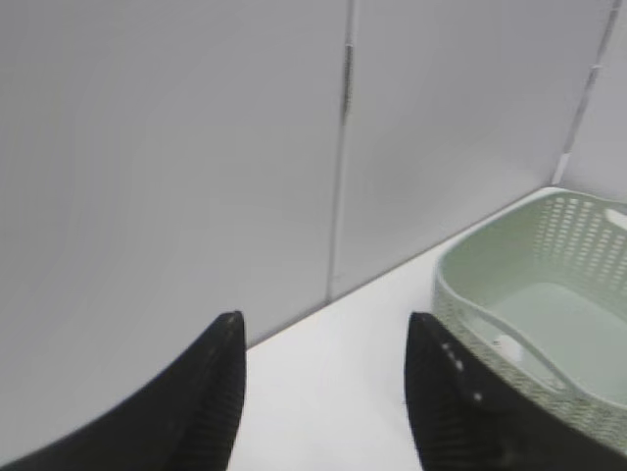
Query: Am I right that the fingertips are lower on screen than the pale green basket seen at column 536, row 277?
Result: yes
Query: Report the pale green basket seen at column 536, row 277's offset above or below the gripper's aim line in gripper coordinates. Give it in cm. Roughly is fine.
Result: 14 down
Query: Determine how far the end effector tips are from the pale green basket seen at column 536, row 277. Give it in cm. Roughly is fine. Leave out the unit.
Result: 38
